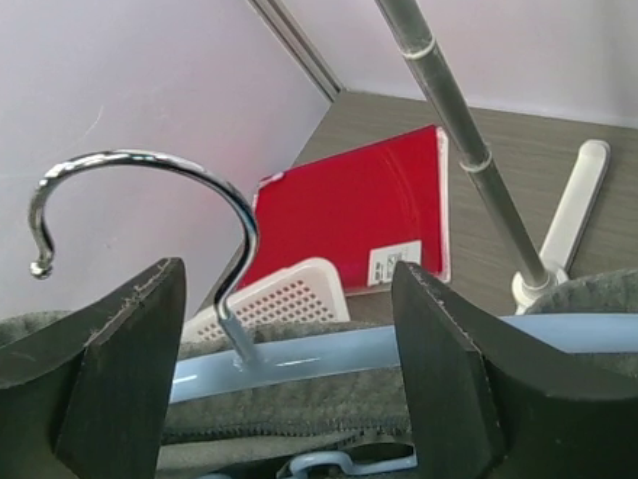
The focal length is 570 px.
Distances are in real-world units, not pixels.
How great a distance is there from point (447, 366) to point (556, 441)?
0.129 ft

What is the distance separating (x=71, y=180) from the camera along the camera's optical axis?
2.433 feet

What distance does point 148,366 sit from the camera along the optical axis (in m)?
0.112

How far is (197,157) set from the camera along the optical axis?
86.2cm

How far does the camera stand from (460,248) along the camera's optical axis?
27.70 inches

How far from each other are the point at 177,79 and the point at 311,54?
240 millimetres

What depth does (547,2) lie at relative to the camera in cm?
57.4

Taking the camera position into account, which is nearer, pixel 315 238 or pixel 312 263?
pixel 312 263

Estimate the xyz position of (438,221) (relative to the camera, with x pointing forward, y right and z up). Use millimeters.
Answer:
(733, 152, 24)

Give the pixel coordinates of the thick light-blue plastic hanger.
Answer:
(358, 351)

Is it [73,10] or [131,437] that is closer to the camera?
[131,437]

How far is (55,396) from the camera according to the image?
70mm

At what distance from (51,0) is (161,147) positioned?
0.792 ft

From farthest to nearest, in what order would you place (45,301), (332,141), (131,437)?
1. (332,141)
2. (45,301)
3. (131,437)

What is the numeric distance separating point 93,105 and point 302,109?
366 millimetres

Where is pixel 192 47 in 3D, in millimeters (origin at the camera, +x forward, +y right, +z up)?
(798, -184, 278)

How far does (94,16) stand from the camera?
69.5cm

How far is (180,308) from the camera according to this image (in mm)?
140
